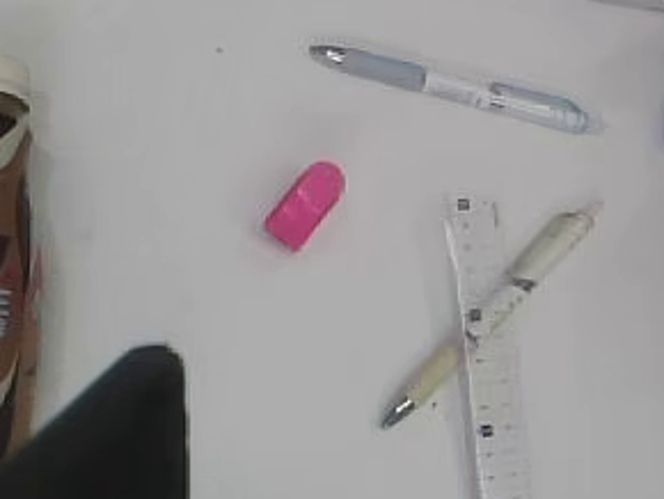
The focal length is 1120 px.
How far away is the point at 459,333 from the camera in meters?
0.51

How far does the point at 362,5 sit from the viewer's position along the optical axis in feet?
1.75

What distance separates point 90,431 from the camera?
0.331 ft

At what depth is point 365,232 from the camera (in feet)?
1.68

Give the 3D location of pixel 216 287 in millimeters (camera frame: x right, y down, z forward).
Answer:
(-50, 16, 497)

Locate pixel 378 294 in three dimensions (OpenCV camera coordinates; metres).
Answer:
(0.021, 0.020, 0.508)

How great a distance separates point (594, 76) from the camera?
547 millimetres

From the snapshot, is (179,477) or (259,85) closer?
(179,477)

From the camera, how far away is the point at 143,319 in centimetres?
48.9

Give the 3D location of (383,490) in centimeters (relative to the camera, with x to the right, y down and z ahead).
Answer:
(2.2, 10.2, 49.2)

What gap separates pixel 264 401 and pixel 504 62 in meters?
0.20

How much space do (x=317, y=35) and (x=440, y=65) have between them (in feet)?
0.20

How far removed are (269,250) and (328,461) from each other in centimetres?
9.3

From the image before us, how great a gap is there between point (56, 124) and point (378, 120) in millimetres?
143

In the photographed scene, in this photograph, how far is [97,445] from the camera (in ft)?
0.32

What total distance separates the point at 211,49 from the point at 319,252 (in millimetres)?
106

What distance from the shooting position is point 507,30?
543 mm

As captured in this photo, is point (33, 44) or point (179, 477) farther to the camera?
point (33, 44)

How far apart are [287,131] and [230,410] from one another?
4.94 inches

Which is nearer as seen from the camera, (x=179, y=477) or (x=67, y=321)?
(x=179, y=477)

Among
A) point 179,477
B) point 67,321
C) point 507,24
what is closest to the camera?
point 179,477

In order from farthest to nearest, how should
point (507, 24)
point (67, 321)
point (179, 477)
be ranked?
1. point (507, 24)
2. point (67, 321)
3. point (179, 477)

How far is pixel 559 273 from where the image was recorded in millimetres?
524
